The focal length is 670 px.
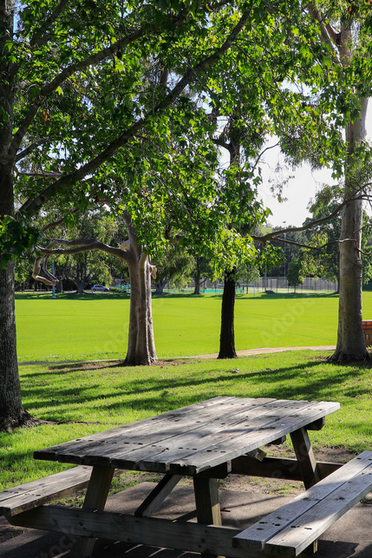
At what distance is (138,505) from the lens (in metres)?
5.38

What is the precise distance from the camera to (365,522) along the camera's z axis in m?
4.80

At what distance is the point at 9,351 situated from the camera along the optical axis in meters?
8.49

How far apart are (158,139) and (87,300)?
65355 mm

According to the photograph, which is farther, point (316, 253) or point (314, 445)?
point (316, 253)

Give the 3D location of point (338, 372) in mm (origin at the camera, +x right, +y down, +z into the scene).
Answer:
(3127, 1917, 13575)

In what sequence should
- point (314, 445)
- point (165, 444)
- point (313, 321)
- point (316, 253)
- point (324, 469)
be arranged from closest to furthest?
1. point (165, 444)
2. point (324, 469)
3. point (314, 445)
4. point (316, 253)
5. point (313, 321)

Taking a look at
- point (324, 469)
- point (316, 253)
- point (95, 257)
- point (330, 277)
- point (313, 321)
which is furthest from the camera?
point (330, 277)

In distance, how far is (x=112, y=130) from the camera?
28.2ft

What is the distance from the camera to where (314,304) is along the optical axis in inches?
2272

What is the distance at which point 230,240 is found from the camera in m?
9.18

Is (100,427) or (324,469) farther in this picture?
(100,427)

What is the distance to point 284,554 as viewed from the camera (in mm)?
2941

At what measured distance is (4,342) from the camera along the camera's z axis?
8.43 m

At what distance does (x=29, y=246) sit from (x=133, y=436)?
2.74 m

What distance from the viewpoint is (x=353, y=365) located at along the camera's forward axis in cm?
1472

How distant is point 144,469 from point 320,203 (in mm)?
14335

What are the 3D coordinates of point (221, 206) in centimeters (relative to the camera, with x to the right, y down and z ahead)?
(47, -94, 886)

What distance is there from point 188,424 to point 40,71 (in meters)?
5.79

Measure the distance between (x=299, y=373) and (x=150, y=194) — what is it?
217 inches

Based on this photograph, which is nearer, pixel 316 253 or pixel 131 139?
pixel 131 139

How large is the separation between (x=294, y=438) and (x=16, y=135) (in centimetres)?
532

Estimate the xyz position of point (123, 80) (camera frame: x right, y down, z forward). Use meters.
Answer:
(-0.79, -2.51, 8.78)
